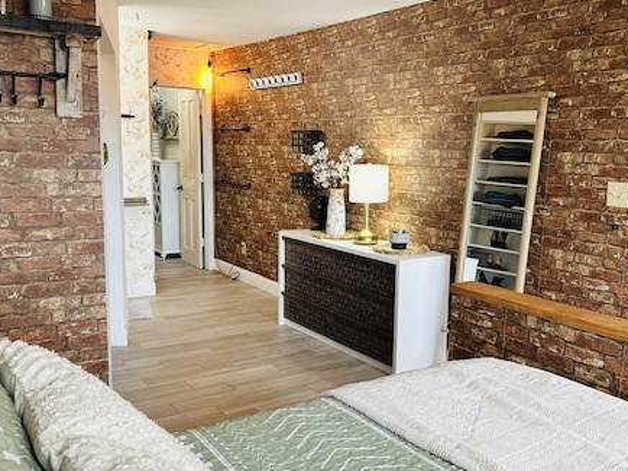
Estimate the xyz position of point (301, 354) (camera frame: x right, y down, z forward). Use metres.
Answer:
(-0.09, 0.88, 4.76)

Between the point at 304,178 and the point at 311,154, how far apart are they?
228mm

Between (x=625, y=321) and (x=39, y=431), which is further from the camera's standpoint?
(x=625, y=321)

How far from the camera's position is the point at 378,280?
4.39 meters

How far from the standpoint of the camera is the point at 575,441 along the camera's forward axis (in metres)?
1.71

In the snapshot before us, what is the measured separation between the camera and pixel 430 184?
4.51 metres

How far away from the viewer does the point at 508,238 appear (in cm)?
385

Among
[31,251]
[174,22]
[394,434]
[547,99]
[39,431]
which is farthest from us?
[174,22]

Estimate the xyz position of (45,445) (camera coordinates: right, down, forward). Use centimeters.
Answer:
(-50, 39, 124)

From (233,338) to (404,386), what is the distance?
3168 mm

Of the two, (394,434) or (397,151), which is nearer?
(394,434)

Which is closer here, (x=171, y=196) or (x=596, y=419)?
(x=596, y=419)

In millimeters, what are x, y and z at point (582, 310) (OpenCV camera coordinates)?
(1414, 396, 3308)

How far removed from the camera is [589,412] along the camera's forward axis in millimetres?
1898

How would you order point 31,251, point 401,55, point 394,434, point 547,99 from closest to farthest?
point 394,434, point 31,251, point 547,99, point 401,55

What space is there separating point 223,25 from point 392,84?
186 centimetres

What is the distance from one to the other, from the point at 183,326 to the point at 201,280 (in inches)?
75.4

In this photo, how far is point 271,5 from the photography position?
488 cm

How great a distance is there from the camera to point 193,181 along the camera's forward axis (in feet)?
26.3

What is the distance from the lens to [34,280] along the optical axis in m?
2.98

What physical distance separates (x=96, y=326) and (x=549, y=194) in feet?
8.22

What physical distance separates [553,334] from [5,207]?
266 centimetres

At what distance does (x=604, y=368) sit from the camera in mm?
3005
